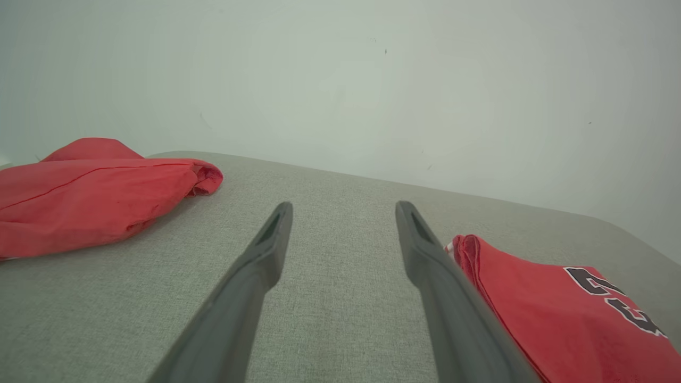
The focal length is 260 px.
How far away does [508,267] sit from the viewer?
280 millimetres

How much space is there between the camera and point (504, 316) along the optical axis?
0.216 metres

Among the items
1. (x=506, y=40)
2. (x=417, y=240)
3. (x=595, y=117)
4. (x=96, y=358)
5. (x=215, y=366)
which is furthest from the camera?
(x=595, y=117)

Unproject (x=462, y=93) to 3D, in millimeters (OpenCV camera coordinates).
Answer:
(296, -265, 621)

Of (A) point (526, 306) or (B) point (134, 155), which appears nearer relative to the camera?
(A) point (526, 306)

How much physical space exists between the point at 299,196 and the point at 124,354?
0.260m

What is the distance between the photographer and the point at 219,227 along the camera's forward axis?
29.5 cm

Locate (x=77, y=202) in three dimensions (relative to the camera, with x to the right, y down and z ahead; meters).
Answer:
(-0.242, 0.000, 0.224)

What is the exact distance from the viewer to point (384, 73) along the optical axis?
1.973 feet

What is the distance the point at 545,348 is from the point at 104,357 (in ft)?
1.095

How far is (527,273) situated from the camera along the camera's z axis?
0.280 metres

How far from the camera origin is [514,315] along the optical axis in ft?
0.722

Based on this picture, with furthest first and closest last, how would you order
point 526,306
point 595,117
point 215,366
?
point 595,117 → point 526,306 → point 215,366

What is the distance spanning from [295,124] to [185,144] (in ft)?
0.965

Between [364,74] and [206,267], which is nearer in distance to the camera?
[206,267]

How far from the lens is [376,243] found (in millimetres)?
315

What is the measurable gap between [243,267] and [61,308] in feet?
0.776

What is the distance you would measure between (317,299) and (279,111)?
0.522 m

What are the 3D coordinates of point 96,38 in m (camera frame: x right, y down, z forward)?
(-0.562, -0.377, 0.550)

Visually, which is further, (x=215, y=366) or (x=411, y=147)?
(x=411, y=147)

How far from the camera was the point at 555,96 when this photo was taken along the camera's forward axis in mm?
623

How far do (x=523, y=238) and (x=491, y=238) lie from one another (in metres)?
0.067

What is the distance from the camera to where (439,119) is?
648 millimetres
